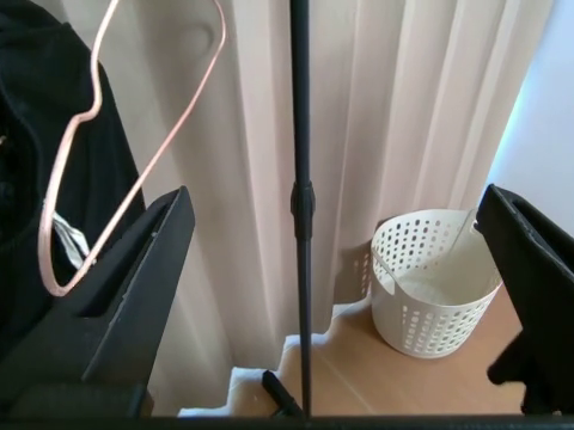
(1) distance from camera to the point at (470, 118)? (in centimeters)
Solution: 111.9 centimeters
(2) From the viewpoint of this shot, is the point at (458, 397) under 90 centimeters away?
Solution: nope
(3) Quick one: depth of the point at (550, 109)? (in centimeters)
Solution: 115.0 centimeters
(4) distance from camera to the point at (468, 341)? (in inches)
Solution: 49.3 inches
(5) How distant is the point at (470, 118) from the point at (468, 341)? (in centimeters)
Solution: 71.4 centimeters
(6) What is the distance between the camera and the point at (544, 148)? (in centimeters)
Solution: 121.3 centimeters
